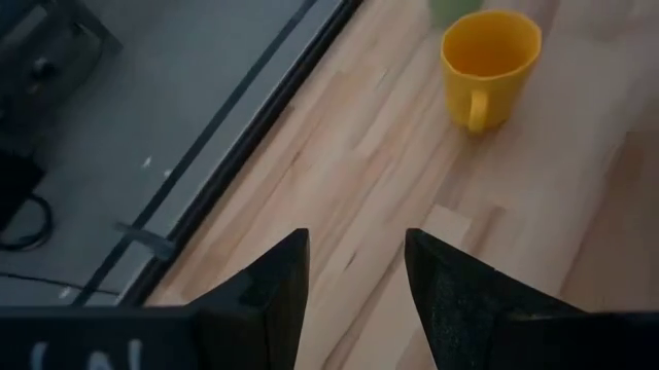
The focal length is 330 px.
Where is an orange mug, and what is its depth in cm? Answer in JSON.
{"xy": [489, 60], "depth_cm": 36.2}
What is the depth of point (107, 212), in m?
1.713
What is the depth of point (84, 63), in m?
2.191
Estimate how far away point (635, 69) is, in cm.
35.9
